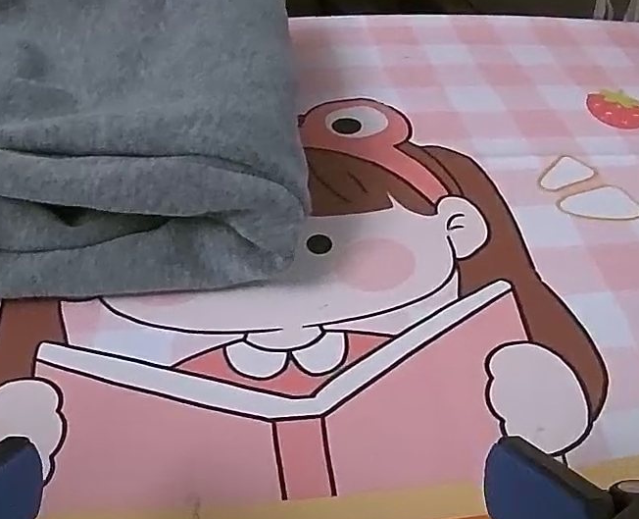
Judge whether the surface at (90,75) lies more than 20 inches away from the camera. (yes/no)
no
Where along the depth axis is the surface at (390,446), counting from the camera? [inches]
8.1 inches
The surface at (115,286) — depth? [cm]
24.5 centimeters
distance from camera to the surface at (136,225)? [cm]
24.2 centimeters
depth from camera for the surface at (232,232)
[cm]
24.0 centimeters
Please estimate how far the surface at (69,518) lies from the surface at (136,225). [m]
0.101 meters
